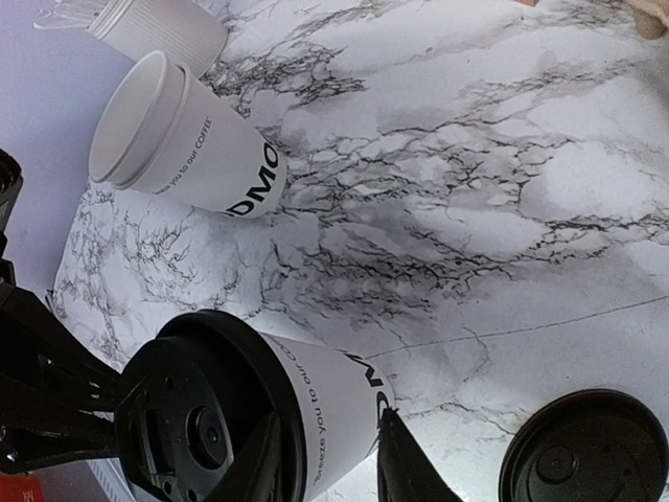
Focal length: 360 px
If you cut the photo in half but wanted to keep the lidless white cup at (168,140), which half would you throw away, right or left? Right.
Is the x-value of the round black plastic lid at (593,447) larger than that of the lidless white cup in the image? Yes.
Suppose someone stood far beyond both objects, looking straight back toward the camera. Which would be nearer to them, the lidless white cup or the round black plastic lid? The lidless white cup.
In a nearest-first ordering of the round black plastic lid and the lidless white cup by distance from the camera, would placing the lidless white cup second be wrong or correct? Correct.
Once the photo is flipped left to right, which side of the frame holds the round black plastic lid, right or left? Left.
